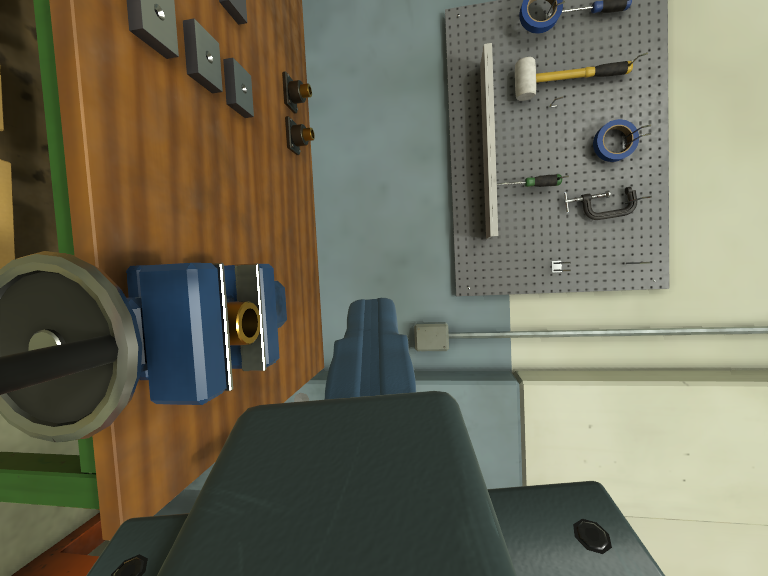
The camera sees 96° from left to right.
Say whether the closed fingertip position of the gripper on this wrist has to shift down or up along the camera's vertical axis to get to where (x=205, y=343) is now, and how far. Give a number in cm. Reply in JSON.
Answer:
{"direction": "down", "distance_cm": 3.8}

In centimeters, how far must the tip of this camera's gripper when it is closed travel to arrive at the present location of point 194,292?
21.4

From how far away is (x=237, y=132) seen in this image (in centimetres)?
66.2

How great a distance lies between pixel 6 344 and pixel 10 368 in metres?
0.134

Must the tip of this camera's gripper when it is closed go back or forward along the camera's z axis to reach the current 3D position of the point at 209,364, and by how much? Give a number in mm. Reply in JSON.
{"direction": "forward", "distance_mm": 150}

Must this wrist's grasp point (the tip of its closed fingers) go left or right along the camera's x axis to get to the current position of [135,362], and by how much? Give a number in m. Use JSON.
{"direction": "left", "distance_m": 0.188}

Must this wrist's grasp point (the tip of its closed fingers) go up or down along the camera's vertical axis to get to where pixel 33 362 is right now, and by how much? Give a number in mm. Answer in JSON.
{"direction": "down", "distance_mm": 32}

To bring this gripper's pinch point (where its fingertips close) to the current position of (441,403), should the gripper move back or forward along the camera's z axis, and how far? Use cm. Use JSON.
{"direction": "back", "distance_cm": 12.2}

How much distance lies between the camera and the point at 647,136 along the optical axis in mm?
1006

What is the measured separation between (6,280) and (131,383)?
133 millimetres

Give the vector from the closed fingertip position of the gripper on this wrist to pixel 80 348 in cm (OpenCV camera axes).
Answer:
(-20.3, 2.9, 6.9)

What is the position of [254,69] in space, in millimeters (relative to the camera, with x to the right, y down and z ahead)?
(-276, -466, 735)

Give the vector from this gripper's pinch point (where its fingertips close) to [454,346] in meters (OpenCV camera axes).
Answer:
(0.242, 0.183, 0.988)

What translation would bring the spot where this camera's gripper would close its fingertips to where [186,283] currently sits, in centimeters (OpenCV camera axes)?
(-16.9, -1.7, 13.5)

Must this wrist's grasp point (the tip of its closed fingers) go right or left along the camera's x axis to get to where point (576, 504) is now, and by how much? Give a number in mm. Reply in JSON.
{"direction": "right", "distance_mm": 36}

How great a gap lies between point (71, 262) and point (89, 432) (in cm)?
13.5

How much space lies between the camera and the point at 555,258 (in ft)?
3.502

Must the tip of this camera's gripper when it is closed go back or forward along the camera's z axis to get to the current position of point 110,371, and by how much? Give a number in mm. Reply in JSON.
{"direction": "forward", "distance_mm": 103}

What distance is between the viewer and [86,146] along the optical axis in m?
0.375

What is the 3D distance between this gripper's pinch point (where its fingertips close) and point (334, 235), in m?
1.063
